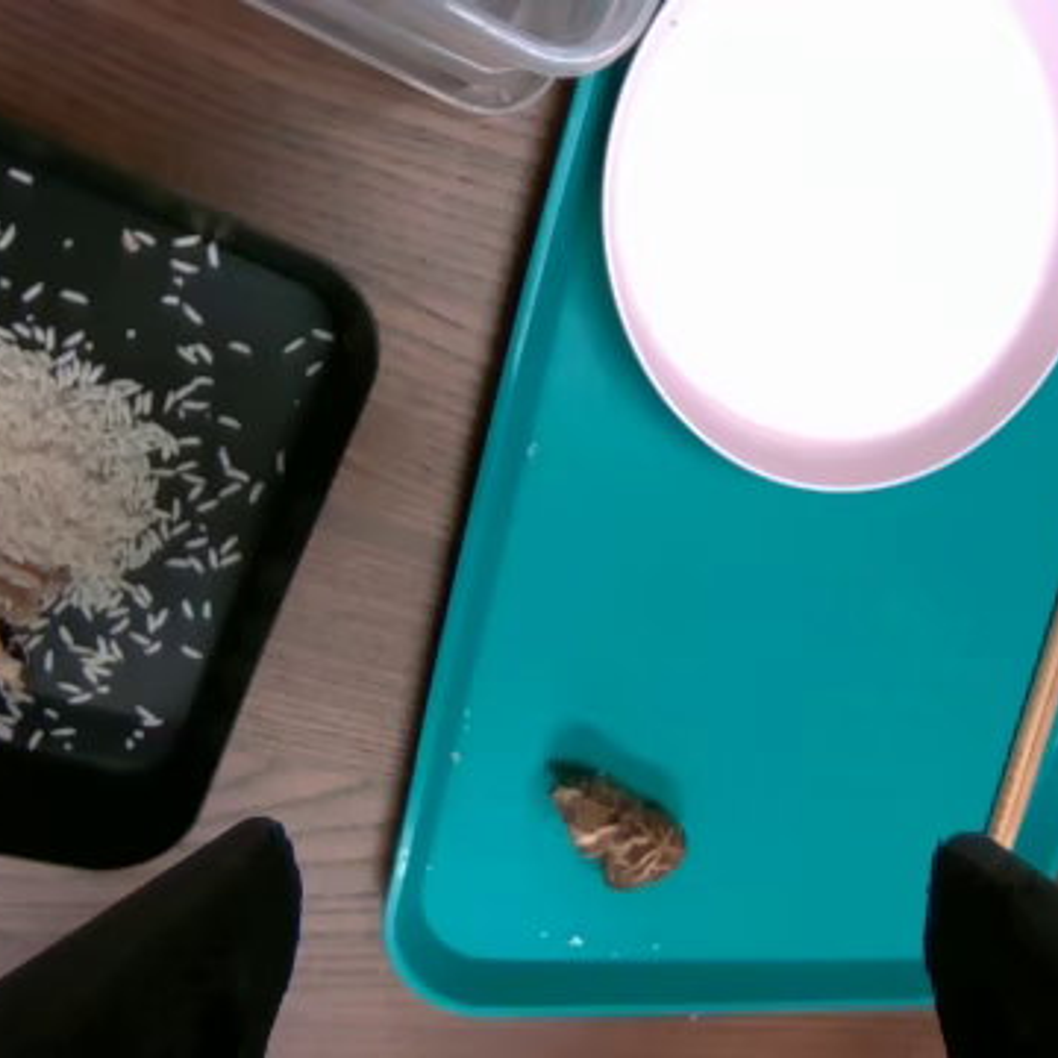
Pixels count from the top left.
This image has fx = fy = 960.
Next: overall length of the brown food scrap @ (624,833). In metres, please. approximately 0.052 metres
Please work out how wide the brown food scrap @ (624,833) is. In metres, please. approximately 0.028 metres
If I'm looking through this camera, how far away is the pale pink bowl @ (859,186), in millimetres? approximately 323 millimetres
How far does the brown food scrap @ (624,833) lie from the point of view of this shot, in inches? approximately 13.4 inches
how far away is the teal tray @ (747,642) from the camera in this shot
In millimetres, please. approximately 366 millimetres
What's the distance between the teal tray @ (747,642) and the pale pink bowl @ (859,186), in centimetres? approximately 16.8 centimetres
